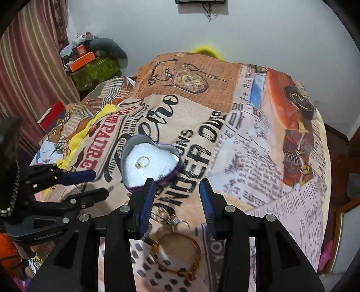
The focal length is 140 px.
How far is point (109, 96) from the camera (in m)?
0.841
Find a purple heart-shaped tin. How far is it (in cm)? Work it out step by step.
Location: (128, 148)
Opposite edges: (119, 167), (178, 151)
Span in pixels = sqrt((178 - 119)^2 + (167 - 151)^2) = 61 px
True span: about 10.0 cm
Distance = focal length * true span / span in pixels = 140 * 10.0 / 61 = 23.0 cm
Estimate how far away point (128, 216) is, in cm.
7.2
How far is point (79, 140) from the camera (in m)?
0.421
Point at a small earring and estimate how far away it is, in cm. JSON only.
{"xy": [167, 167], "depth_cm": 22.1}
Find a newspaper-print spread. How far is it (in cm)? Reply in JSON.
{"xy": [225, 125], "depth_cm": 27.7}
